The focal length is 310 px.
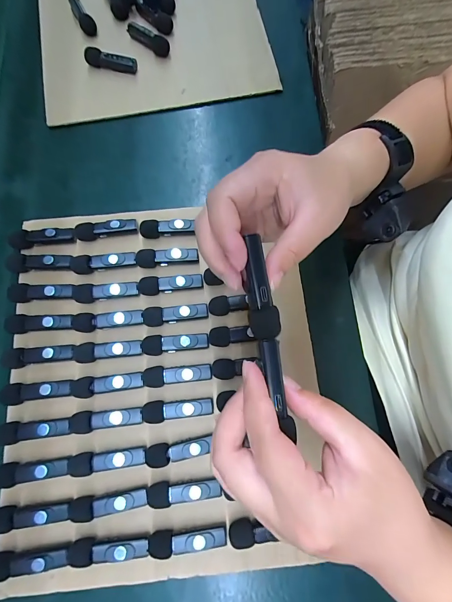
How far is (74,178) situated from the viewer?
35.6 centimetres

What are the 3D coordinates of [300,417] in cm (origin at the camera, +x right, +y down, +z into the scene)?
(4.3, 6.7, 17.9)

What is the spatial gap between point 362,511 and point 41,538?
276 millimetres

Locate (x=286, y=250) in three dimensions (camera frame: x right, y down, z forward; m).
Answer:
(0.037, -0.031, 0.190)

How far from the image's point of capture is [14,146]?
0.37 meters

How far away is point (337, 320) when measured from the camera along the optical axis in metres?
0.32

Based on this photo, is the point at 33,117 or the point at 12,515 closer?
the point at 12,515

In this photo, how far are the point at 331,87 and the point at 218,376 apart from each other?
60.2cm

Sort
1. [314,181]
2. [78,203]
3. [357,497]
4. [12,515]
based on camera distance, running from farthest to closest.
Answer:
1. [78,203]
2. [12,515]
3. [314,181]
4. [357,497]

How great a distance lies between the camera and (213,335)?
11.97 inches

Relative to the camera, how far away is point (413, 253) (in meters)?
0.32

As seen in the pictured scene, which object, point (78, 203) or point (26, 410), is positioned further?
point (78, 203)

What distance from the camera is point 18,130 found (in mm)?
382

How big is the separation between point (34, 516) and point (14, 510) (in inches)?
0.75

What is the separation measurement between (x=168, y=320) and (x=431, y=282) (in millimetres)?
227

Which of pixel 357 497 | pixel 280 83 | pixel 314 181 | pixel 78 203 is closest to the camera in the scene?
pixel 357 497

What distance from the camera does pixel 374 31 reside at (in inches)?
21.54

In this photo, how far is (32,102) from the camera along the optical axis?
1.286ft

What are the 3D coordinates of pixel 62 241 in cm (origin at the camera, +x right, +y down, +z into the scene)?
(-17.5, -6.4, 33.0)

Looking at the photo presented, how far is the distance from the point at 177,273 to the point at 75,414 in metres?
0.17

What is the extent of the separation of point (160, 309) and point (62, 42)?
38.4 centimetres

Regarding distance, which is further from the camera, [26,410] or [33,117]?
[33,117]

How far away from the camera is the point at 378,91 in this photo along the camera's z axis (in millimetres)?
572
